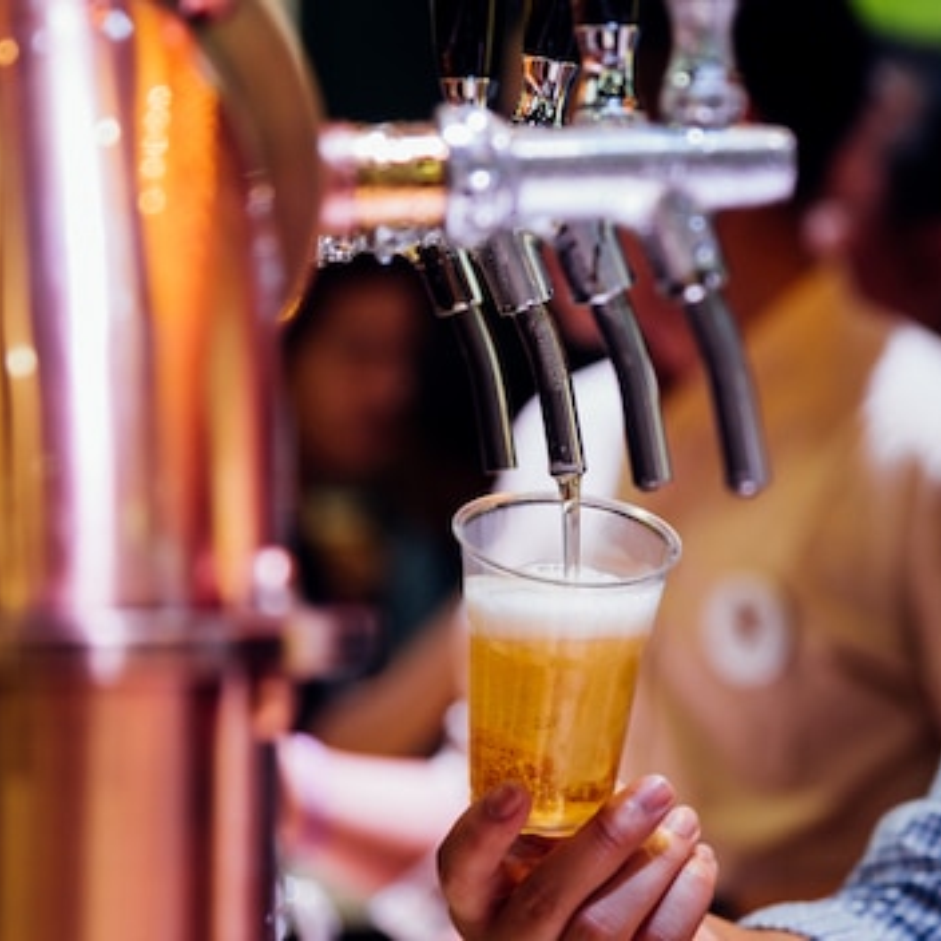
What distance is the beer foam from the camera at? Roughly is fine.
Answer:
Somewhere near 1.5m.
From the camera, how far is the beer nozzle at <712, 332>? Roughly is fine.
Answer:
1.3m or so.
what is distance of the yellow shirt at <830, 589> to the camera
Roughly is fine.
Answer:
I'd say 2.6m.
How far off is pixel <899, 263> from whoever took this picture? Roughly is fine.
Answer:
3.5m from the camera.
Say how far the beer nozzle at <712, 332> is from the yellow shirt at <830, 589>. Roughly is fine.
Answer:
About 1.3m, straight-line.
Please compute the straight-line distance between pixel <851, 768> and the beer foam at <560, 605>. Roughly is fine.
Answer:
About 1.2m apart.
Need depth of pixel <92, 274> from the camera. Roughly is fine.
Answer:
I'd estimate 1.2m.
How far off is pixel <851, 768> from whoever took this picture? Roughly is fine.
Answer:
The camera is 2.6m from pixel <851, 768>.
